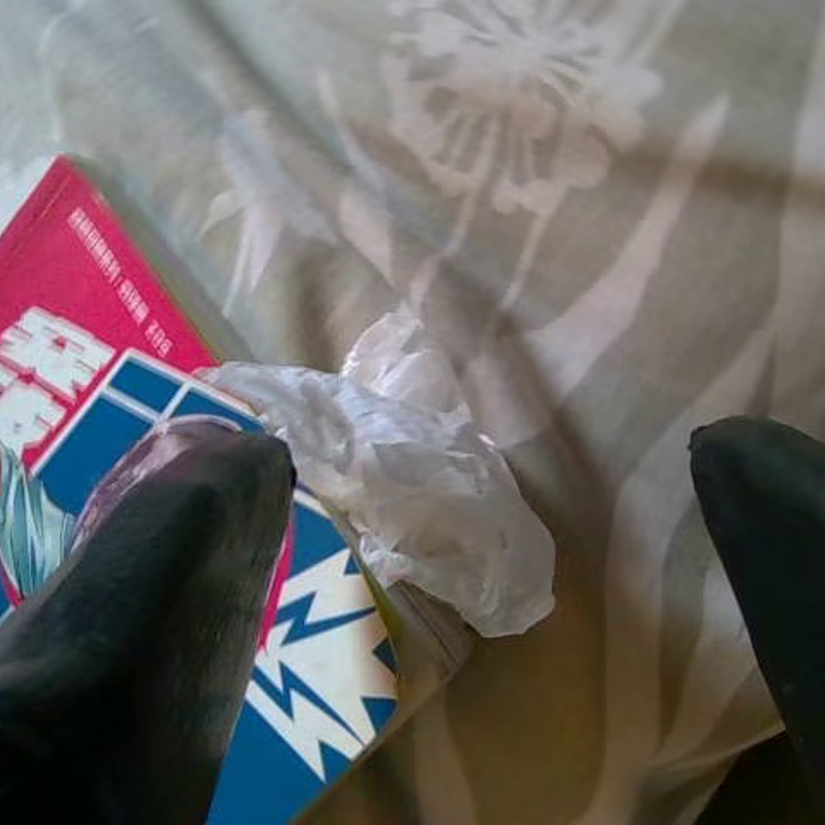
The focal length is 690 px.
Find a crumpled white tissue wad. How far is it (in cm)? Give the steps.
Position in the image: (413, 473)
Endpoints: (344, 521), (470, 413)
Size in pixels = sqrt((470 - 344)^2 + (521 - 413)^2) = 166 px
True size ≈ 3.2 cm
Distance = focal length * true size / size in pixels = 690 * 3.2 / 166 = 13.3 cm
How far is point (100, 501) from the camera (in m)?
0.14
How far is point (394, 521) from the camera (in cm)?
12.5
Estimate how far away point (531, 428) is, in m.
0.14
